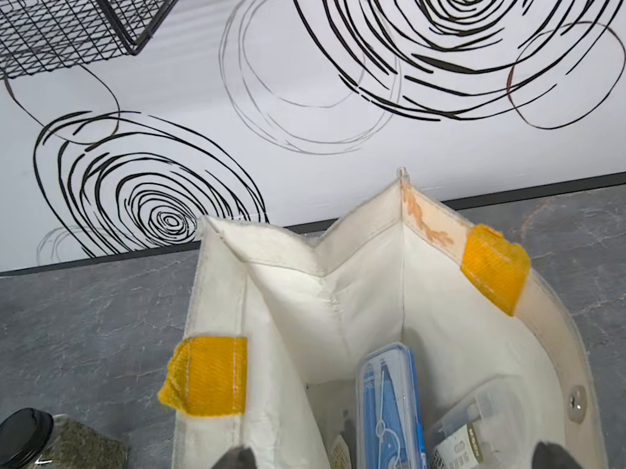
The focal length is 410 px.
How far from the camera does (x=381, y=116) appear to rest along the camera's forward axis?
0.479 metres

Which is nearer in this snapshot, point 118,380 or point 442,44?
point 442,44

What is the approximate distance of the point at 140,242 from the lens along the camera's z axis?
0.700 meters

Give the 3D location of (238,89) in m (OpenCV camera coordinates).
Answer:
(-0.080, -0.155, 0.494)

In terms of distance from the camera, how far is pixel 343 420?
1.129ft

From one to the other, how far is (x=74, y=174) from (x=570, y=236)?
0.647m

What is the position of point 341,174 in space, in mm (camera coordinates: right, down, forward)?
(42, -75, 547)

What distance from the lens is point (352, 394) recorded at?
0.352m

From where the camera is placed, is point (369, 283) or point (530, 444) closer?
point (530, 444)

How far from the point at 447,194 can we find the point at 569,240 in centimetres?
16.9

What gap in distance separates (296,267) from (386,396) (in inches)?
4.93

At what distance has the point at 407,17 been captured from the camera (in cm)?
39.8

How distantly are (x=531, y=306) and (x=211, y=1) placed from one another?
40.2 cm

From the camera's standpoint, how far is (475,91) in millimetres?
432

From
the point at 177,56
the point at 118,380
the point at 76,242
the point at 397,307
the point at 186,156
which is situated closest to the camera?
the point at 397,307

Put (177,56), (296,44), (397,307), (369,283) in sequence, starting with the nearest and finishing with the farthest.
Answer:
(369,283) → (397,307) → (296,44) → (177,56)

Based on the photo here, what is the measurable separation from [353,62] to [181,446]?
0.371 m

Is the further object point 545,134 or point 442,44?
point 545,134

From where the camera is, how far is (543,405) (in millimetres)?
202

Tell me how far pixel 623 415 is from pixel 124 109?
1.979 feet

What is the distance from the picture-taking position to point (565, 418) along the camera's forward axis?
0.565 ft

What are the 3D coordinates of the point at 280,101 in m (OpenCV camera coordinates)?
(-0.033, -0.145, 0.493)

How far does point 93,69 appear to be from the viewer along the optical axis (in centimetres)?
51.4
